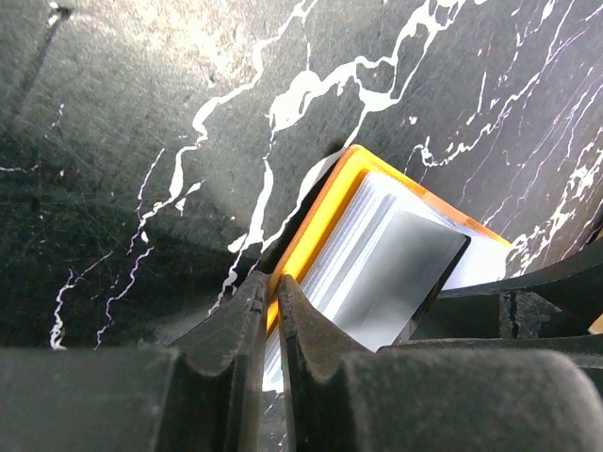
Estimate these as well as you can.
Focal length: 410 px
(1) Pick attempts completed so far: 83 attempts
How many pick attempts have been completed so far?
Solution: So far, 83 attempts have been completed.
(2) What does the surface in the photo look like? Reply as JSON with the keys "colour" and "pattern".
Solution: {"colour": "black", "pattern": "white marble-like veins"}
(3) Please report the left/right offset of the point at pixel (335,193) from the gripper. Roughly is fine.
Solution: Right: 1 in
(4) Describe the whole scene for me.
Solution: A black gripper reaches in from the bottom and right edges of the view, against a boxy object with white and grey faces and an orange edge. Beneath it is a dark, marble-patterned surface with white veins and a bright patch of reflected light.
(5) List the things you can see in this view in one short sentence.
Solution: I can see a white and orange box-like object, black gripper parts and a dark surface with white veins.
